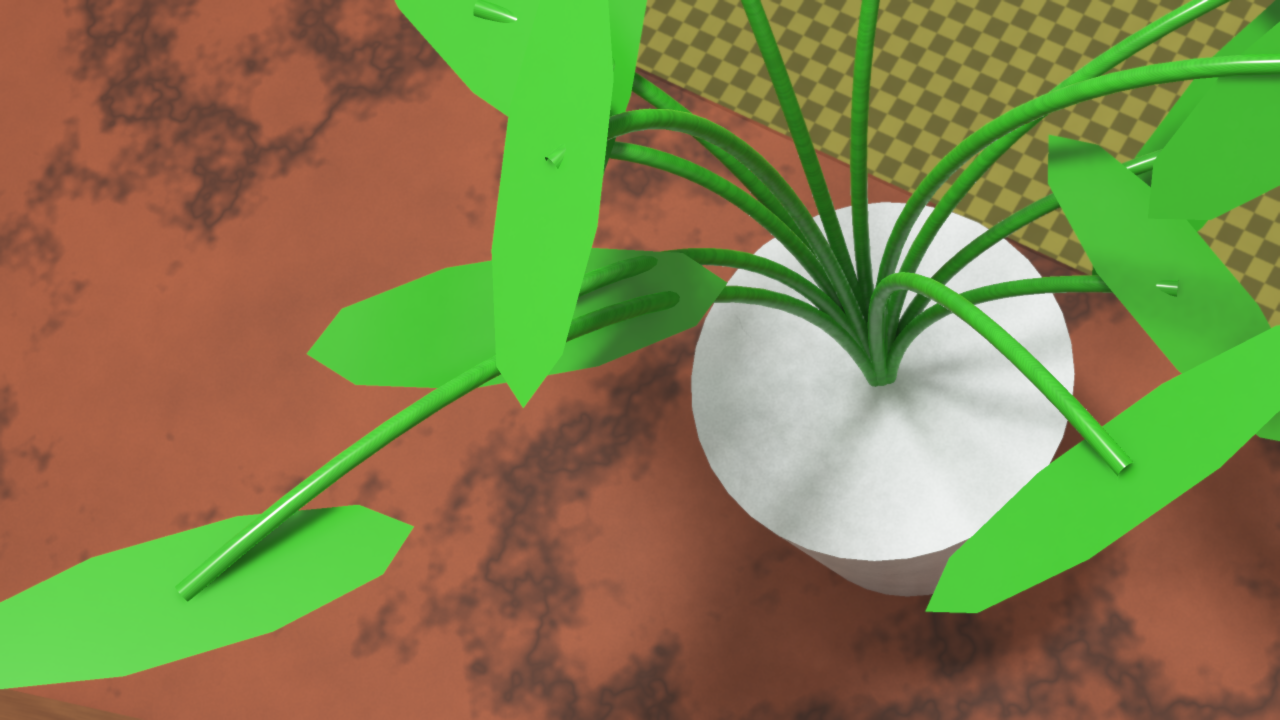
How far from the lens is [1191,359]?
20.01 inches

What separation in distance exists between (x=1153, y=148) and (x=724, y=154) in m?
0.11

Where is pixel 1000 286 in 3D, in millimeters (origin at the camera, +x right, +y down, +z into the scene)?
(87, -18, 532)

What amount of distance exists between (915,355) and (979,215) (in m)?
0.86

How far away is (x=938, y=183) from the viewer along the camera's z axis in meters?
0.48

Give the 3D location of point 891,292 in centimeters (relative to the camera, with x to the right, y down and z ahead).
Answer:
(5.7, -1.5, 50.2)

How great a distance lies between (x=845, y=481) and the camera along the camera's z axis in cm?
59.8

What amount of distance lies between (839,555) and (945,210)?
0.11 meters

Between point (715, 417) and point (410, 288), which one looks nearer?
point (410, 288)

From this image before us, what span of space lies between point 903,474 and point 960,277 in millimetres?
59

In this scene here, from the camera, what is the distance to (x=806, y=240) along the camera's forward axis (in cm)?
53.4

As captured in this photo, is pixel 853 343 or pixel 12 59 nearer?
pixel 853 343

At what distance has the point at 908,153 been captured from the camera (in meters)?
1.47

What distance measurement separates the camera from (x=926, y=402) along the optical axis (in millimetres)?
602

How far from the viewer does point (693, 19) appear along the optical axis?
1.54m

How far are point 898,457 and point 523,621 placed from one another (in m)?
0.16

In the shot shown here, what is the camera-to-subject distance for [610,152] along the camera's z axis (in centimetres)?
47.9

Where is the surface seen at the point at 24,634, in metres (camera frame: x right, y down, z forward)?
(-0.117, 0.052, 0.420)

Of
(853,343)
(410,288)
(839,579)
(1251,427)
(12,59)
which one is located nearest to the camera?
(1251,427)

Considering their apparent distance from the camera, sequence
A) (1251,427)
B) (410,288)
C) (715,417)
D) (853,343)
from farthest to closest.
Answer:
(715,417) > (853,343) > (410,288) > (1251,427)

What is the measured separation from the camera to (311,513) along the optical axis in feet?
1.44

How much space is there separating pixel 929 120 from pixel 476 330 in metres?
1.04
